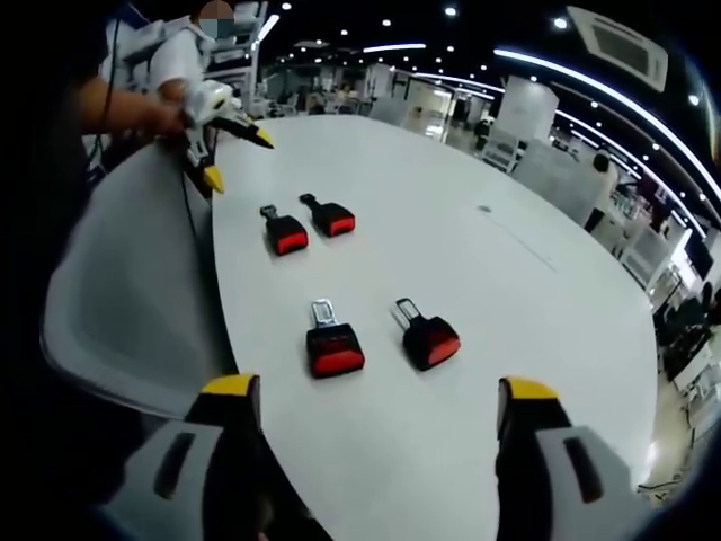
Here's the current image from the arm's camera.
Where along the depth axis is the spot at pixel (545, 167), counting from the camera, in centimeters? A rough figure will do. I'd estimate 84 centimeters.
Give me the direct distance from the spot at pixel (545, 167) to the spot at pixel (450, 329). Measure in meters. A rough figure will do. Just about 1.16 meters.
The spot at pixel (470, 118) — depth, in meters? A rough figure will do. The camera is 4.52 meters from the spot at pixel (470, 118).
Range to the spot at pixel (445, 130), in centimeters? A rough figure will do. Roughly 465 centimeters from the viewpoint.
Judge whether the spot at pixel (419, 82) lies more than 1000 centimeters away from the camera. no
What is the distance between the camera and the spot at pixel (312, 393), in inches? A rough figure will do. Approximately 8 inches.
